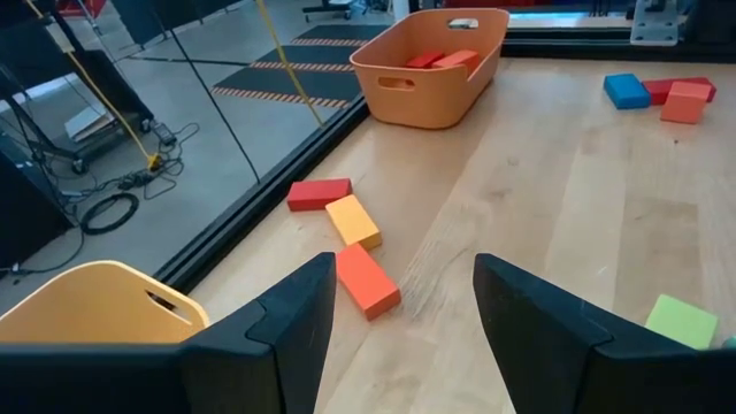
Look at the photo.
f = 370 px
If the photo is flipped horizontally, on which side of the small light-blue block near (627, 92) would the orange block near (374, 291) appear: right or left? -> right
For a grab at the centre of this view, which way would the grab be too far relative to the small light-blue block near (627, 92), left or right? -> left
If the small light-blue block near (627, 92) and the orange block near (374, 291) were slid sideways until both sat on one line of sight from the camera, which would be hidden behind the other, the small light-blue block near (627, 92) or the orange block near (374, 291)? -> the small light-blue block
